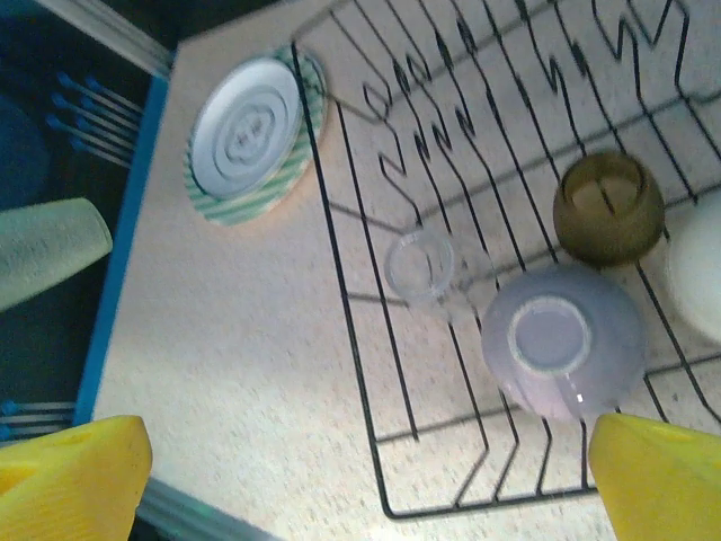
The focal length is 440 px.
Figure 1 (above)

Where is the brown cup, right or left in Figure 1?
Right

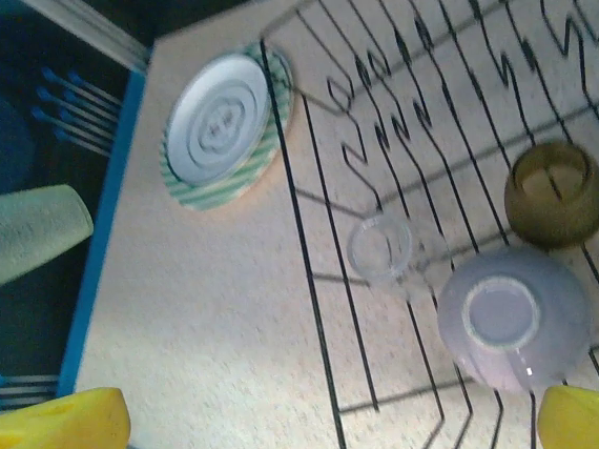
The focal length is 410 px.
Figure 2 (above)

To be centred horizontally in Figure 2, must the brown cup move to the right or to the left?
Left

